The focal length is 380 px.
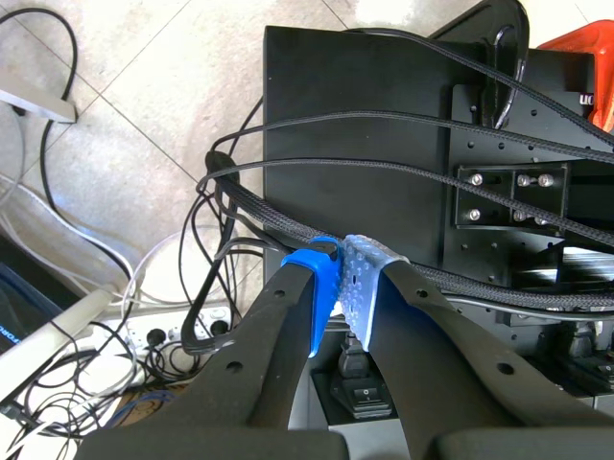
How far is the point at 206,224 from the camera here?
0.789 meters

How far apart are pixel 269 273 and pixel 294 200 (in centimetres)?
6.6

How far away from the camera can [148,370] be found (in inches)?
31.05

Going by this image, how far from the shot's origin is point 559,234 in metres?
0.292

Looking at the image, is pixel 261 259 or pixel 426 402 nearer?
pixel 426 402

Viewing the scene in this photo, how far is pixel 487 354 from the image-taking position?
0.067 metres

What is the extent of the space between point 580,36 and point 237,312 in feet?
2.291

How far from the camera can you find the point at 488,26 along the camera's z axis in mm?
320

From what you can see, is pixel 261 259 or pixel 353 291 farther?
pixel 261 259

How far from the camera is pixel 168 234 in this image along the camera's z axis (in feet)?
2.585

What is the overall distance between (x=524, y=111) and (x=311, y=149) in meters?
0.195

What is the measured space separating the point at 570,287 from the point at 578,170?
9.6 cm

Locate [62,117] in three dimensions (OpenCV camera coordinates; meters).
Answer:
(-0.454, -0.222, 0.686)

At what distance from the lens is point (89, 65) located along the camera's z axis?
71.7 cm

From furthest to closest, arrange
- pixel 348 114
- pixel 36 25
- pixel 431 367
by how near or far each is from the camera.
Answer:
pixel 36 25 → pixel 348 114 → pixel 431 367

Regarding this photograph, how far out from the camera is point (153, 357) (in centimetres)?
78.6

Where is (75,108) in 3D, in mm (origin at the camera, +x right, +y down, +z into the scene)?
(-455, -251, 724)

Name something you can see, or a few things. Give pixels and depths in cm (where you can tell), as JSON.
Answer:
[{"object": "cables", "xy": [403, 167]}, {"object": "pale floor", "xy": [126, 144], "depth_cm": 74.8}, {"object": "dark base plate", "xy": [355, 126], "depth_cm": 31.9}]
